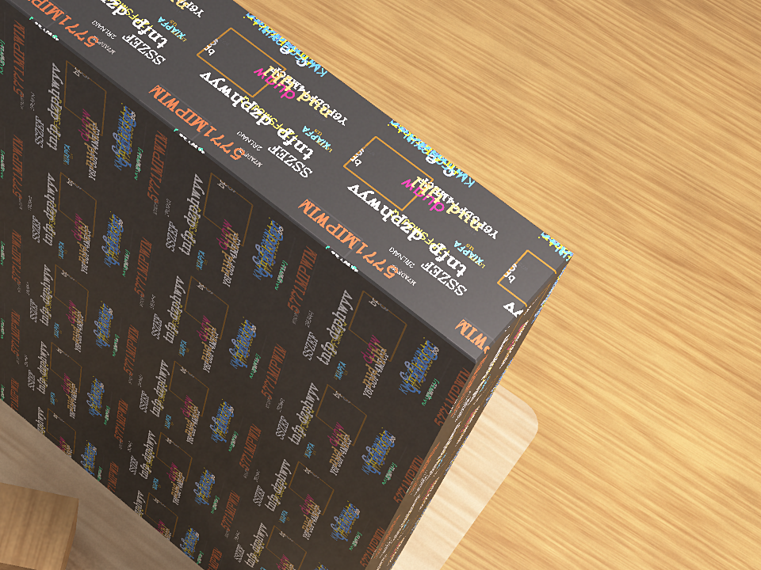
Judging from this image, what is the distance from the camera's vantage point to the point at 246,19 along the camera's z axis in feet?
1.736

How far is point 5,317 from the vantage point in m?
0.688

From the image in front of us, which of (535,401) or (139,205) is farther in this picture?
(535,401)

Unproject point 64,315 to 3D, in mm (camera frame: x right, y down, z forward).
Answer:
(-134, 13, 646)

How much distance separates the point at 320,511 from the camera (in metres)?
0.612

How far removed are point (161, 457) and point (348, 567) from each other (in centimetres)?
10.6

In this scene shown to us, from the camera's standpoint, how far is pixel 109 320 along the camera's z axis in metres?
0.621

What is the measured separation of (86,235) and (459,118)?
0.379 meters

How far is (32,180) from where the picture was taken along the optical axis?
58.4 centimetres

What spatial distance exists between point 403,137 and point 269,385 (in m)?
0.115

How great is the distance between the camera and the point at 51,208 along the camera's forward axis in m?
0.590

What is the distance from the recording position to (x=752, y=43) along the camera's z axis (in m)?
1.006

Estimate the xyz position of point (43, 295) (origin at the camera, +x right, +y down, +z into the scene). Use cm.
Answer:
(-14.4, 0.5, 64.7)

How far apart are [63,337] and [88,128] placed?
0.510 feet

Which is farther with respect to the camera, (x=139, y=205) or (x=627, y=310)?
(x=627, y=310)

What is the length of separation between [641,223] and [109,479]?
0.358m

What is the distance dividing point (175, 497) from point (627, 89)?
425mm

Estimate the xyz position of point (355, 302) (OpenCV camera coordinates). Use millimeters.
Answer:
(-8, 6, 496)

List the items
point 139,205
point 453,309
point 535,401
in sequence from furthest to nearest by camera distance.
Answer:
point 535,401, point 139,205, point 453,309

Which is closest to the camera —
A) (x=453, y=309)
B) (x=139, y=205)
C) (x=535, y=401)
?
(x=453, y=309)

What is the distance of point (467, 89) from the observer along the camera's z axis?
0.932m

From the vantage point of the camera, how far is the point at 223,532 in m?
0.688
